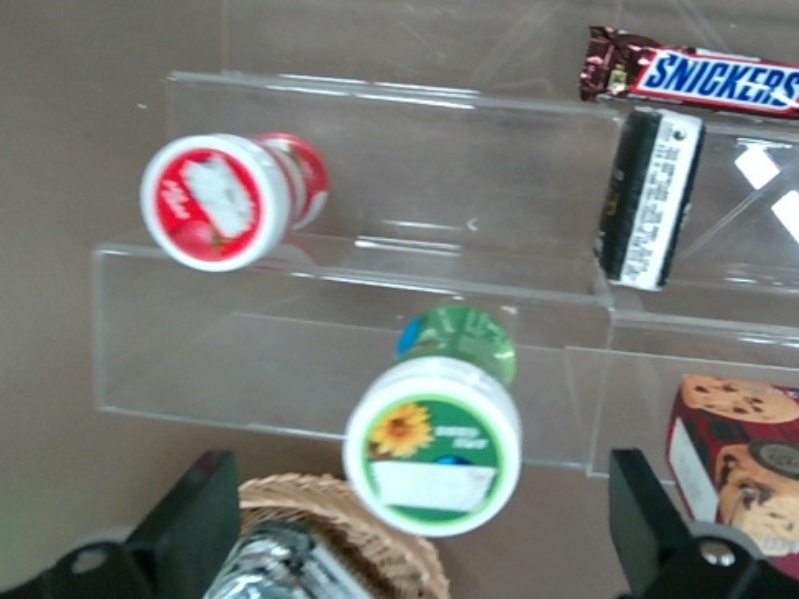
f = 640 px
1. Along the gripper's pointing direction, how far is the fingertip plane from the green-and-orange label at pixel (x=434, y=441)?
Estimated 0.039 meters.
